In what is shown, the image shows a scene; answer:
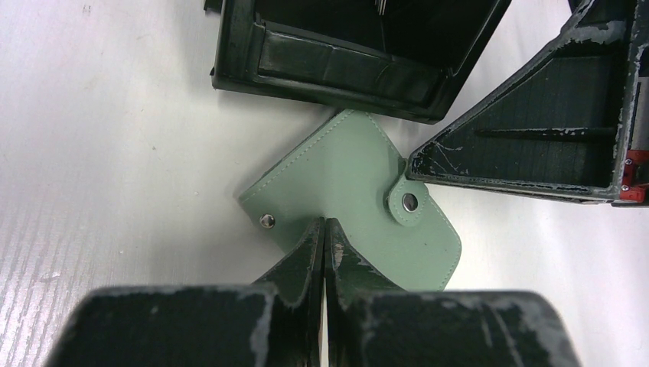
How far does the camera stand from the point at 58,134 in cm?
12.1

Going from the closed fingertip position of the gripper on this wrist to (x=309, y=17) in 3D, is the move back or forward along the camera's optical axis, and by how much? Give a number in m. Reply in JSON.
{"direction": "forward", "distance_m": 0.036}

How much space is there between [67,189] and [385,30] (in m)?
0.187

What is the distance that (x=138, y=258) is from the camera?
4.94 inches

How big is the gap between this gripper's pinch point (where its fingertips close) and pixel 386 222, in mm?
34

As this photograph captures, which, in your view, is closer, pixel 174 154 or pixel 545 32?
pixel 174 154

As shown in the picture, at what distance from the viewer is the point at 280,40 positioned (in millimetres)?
125

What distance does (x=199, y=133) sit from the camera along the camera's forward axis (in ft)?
0.479

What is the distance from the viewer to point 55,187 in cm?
11.8

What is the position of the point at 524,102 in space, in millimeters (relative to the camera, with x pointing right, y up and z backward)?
(83, 35, -141)

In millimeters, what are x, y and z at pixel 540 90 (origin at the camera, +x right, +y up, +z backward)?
(89, 40, -138)

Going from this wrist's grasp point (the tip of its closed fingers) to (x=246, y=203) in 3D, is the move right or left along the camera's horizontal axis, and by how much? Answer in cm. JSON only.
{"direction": "left", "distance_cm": 3.4}

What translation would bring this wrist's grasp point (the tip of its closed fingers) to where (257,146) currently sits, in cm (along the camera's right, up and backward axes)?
(-3.3, 3.7, -0.9)

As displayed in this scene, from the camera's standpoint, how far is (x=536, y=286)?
0.778 feet

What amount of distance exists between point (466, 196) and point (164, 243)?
7.19 inches

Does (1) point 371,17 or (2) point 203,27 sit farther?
(1) point 371,17

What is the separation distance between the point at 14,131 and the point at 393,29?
19.1 cm

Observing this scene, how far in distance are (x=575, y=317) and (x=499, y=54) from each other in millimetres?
221

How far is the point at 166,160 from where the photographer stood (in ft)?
0.451

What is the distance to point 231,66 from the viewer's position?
0.403 ft

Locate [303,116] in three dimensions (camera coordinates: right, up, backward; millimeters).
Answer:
(-14, 36, -173)

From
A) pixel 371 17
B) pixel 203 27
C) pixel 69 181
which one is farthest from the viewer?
pixel 371 17

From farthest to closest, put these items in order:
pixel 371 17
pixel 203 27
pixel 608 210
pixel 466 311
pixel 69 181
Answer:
pixel 608 210
pixel 371 17
pixel 203 27
pixel 69 181
pixel 466 311

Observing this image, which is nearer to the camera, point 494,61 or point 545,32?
point 494,61

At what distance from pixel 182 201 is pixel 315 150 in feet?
0.204

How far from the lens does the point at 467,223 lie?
21.6 centimetres

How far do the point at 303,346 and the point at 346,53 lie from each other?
11.9 cm
